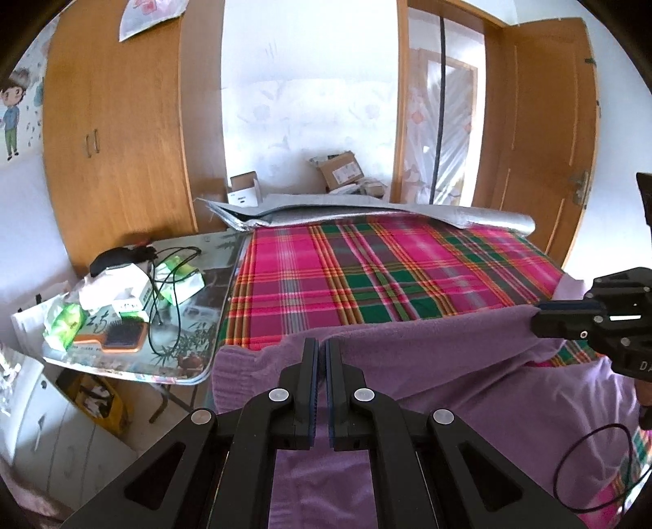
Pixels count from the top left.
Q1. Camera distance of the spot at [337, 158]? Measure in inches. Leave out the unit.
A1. 46.3

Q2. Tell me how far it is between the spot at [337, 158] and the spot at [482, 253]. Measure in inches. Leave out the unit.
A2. 37.2

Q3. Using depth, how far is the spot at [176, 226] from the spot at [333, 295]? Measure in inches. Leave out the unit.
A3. 29.8

